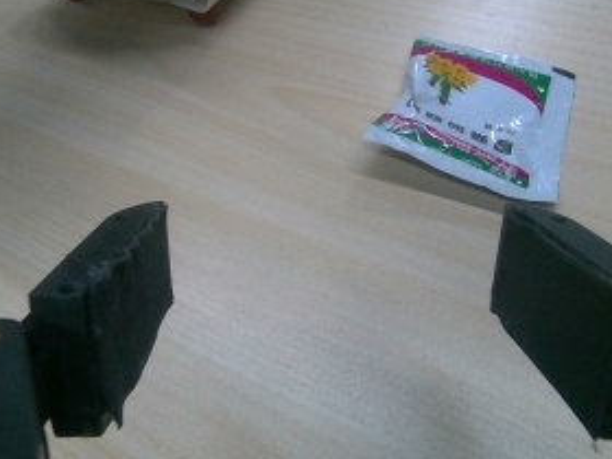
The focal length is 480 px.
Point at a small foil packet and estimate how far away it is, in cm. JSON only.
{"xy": [477, 119], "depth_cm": 18.2}
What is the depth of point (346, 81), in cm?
21.1
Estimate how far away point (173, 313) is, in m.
0.151
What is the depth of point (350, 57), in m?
0.222
